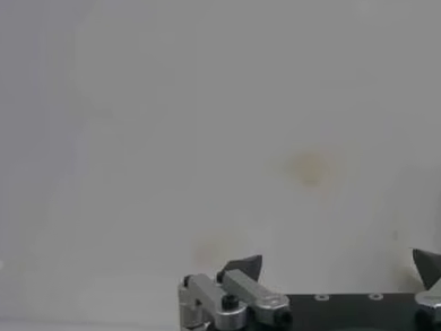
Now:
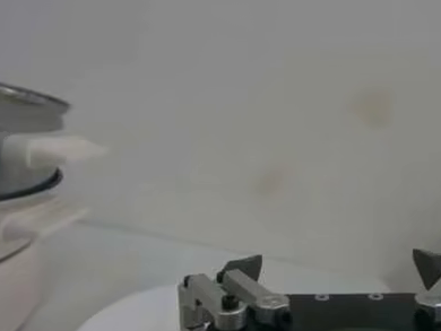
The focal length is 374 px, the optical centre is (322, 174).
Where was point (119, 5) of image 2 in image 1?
[33, 87]
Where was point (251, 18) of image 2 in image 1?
[174, 92]
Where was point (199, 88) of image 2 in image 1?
[124, 165]
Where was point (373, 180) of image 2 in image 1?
[311, 237]
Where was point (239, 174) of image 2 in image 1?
[172, 247]
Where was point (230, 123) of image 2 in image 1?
[159, 197]
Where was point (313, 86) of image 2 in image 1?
[242, 152]
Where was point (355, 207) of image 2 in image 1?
[296, 266]
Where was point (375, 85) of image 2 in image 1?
[304, 145]
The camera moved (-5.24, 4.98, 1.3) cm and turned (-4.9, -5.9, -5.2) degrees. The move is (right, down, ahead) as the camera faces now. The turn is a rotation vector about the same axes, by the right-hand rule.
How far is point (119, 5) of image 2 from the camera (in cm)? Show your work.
Match in image 1: (33, 87)
Lens distortion: too large to triangulate
Depth ≈ 61.5 cm
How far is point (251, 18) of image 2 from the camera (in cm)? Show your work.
Match in image 1: (174, 92)
Lens distortion: small
Without the rotation = (174, 92) rotated by (4.9, 5.9, 5.2) degrees = (223, 50)
Disparity in y = 50 − 18 = 32 px
Pixels from centre = 50 − 174 = -124 px
Depth = (focal length × move down − pixels from centre × move ahead) ÷ disparity = (374 × 4.98 − (-124) × 1.3) ÷ 32 = (1862.52 − (-161.2)) ÷ 32 = 2023.72 ÷ 32 = 63.2 cm
